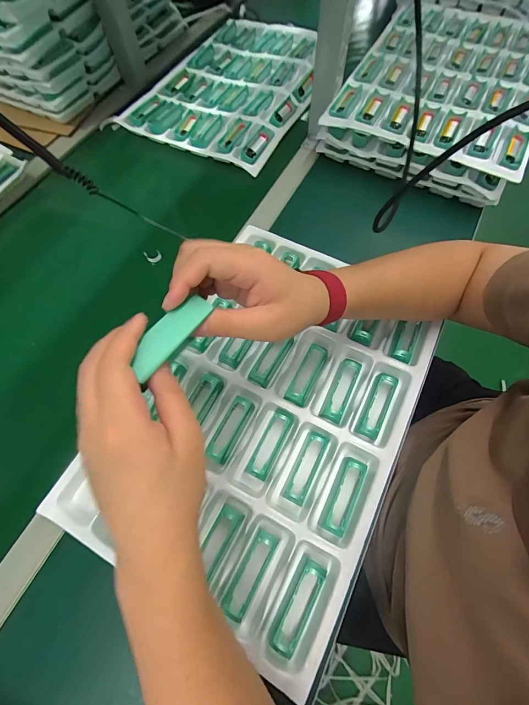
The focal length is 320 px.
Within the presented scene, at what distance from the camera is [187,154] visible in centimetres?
62.3

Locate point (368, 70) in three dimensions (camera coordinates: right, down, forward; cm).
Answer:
(18.7, -50.6, 57.4)

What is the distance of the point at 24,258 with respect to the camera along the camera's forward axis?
2.057 ft

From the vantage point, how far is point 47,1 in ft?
1.843

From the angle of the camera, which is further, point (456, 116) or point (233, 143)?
point (233, 143)

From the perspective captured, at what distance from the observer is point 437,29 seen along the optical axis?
67.2 centimetres

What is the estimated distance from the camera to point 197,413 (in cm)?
39.1

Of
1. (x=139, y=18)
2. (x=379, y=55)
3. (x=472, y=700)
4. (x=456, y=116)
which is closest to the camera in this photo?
(x=472, y=700)

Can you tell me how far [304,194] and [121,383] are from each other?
586 mm

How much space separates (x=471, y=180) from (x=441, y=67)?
0.275 metres

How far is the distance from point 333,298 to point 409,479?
261mm

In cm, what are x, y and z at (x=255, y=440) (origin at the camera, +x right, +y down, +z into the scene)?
(-1.0, 10.8, 39.2)

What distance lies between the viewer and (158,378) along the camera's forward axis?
8.56 inches

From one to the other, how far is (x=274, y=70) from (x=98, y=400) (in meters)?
0.883

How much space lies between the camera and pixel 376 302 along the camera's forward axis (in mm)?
334

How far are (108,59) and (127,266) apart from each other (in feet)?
1.686

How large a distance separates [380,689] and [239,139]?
1.383 meters

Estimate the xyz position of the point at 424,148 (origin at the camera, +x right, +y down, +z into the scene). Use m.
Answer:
(0.246, -0.313, 0.491)

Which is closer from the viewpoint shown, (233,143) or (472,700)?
(472,700)

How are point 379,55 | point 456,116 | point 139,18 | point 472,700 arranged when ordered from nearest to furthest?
1. point 472,700
2. point 456,116
3. point 379,55
4. point 139,18

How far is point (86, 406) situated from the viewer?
0.189 m

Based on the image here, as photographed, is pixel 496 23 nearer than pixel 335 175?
No

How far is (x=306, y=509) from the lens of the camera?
1.145 feet
